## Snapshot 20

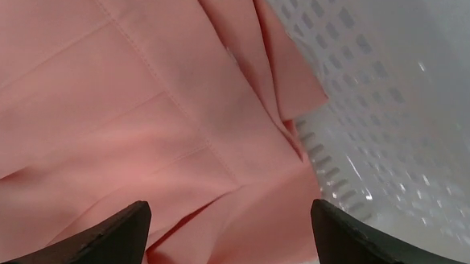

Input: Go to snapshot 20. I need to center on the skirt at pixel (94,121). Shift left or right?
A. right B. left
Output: B
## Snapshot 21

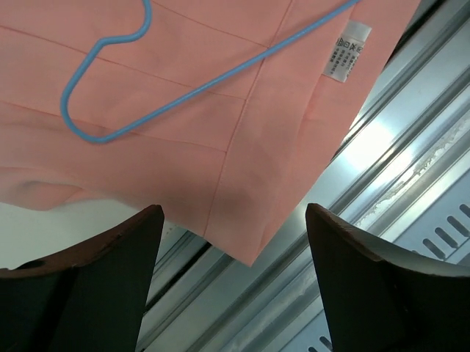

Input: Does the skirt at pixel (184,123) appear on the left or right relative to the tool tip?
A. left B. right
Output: A
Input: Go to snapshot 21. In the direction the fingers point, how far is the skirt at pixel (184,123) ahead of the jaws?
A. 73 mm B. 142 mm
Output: A
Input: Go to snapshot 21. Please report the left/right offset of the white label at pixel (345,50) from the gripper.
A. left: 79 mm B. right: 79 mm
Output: B
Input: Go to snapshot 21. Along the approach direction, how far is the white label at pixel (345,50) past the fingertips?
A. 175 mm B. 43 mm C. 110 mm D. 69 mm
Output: C
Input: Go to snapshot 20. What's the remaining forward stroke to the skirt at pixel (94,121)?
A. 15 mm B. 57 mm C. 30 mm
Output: B
